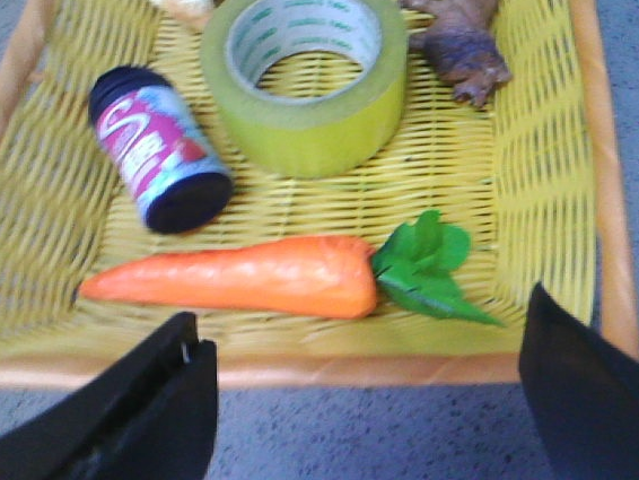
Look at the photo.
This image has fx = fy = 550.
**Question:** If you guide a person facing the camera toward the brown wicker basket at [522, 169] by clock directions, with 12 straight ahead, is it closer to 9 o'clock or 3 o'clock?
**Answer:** 9 o'clock.

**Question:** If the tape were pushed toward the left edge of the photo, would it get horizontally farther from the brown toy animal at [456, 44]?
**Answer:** Yes.

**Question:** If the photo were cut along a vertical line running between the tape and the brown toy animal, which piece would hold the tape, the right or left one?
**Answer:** Left.

